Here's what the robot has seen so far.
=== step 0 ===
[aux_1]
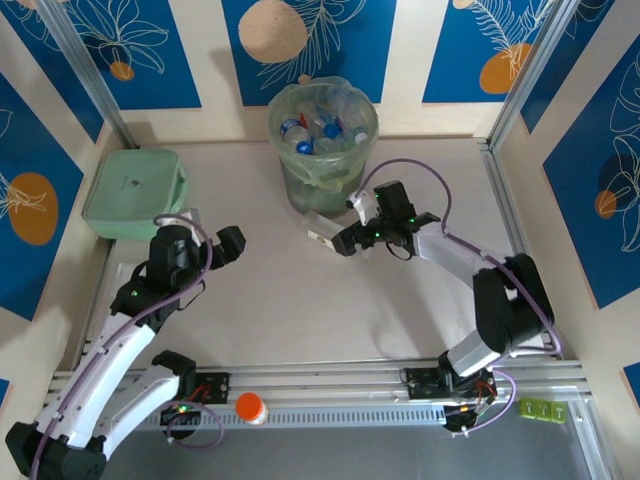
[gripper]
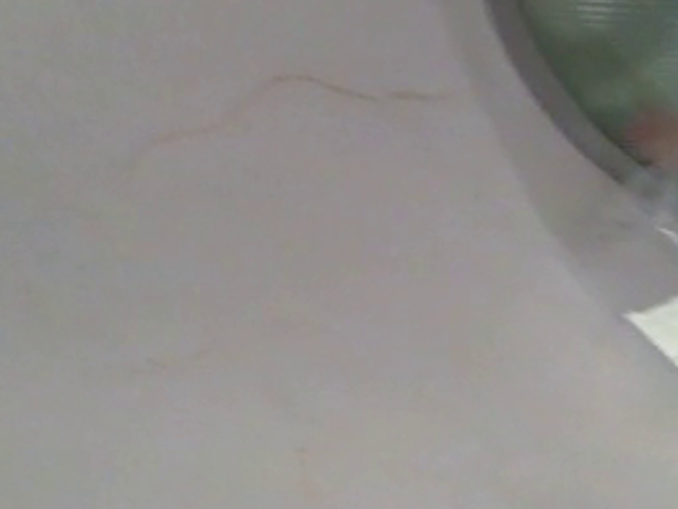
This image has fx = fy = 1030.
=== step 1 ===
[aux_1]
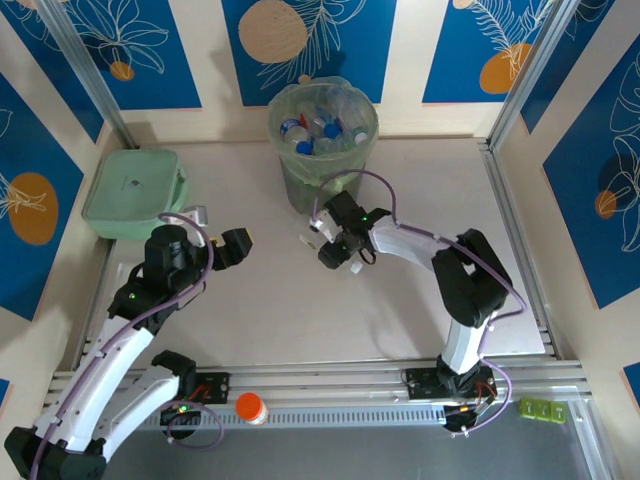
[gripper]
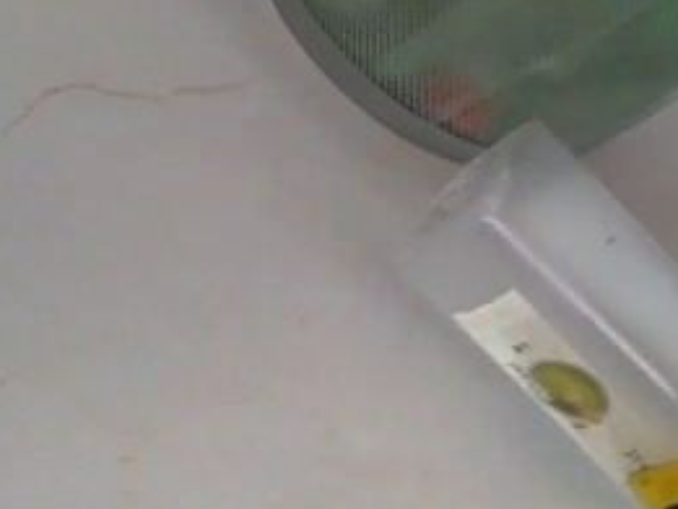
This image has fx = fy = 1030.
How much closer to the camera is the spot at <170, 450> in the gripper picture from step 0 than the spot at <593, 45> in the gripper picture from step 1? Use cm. 4.9 cm
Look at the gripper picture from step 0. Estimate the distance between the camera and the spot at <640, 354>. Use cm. 38.5 cm
